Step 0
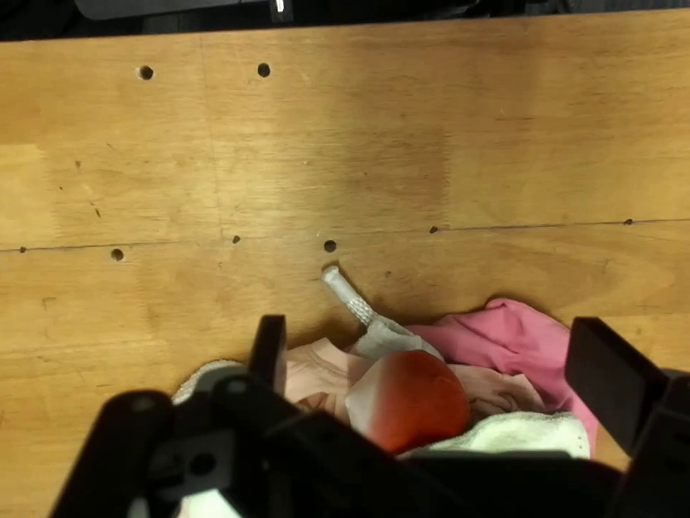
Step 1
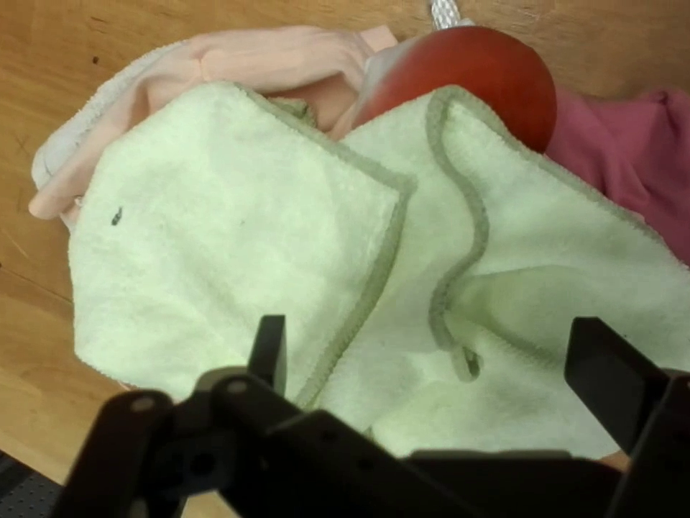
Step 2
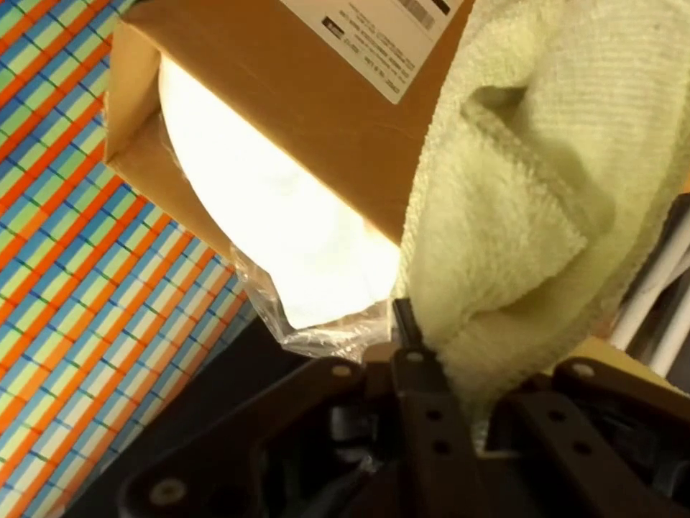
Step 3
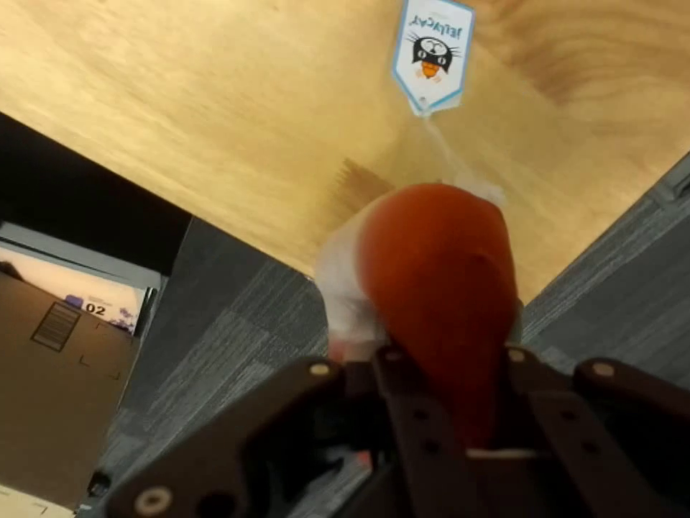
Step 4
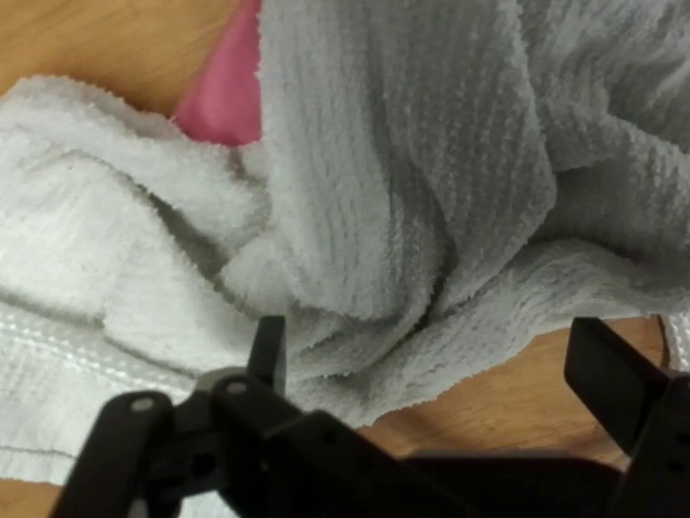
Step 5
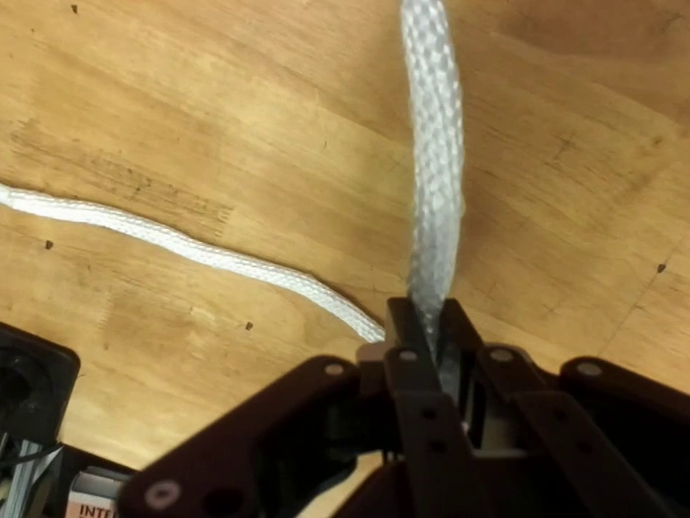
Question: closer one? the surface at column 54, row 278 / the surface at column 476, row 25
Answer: The surface at column 476, row 25

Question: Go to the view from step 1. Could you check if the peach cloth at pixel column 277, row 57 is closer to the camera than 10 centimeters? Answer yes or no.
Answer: No

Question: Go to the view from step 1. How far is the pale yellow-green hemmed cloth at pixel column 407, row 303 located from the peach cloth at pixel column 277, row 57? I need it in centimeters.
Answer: 15.1 centimeters

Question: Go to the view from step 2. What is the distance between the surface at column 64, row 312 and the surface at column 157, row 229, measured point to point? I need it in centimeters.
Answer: 17.3 centimeters

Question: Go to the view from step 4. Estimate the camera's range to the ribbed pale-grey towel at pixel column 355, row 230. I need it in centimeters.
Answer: 16.1 centimeters

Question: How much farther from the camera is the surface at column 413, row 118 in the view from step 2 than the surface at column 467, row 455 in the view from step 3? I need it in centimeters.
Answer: 25.7 centimeters

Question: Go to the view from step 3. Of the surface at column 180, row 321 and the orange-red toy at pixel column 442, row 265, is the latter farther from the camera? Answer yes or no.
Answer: No

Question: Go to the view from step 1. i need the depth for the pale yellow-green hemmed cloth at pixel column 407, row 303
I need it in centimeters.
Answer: 18.2 centimeters

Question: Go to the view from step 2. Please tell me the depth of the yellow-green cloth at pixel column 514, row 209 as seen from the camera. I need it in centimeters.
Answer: 12.7 centimeters

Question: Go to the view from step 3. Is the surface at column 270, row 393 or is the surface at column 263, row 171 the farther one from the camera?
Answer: The surface at column 263, row 171

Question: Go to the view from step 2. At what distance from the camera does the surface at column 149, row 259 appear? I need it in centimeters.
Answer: 78.1 centimeters

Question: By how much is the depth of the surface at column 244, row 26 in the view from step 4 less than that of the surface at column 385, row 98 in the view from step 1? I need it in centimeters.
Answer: 3.1 centimeters

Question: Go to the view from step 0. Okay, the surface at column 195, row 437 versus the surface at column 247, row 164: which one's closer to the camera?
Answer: The surface at column 195, row 437

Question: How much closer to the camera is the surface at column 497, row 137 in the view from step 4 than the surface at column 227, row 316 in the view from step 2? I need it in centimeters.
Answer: 69.6 centimeters

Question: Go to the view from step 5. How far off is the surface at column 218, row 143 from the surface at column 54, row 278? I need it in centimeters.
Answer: 14.6 centimeters

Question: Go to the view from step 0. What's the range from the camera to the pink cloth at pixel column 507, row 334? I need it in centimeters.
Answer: 40.9 centimeters

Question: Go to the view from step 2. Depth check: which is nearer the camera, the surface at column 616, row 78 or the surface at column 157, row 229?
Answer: The surface at column 616, row 78

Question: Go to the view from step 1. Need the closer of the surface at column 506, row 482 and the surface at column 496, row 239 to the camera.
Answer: The surface at column 506, row 482

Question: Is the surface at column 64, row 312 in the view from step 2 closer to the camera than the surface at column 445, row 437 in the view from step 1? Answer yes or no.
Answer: No

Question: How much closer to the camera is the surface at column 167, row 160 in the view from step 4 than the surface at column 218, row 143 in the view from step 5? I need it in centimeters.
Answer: 15.0 centimeters

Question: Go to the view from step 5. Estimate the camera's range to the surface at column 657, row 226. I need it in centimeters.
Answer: 33.2 centimeters

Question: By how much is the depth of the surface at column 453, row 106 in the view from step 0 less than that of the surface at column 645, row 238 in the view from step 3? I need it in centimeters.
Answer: 97.1 centimeters

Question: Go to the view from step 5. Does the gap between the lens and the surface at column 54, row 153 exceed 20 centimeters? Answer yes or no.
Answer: Yes

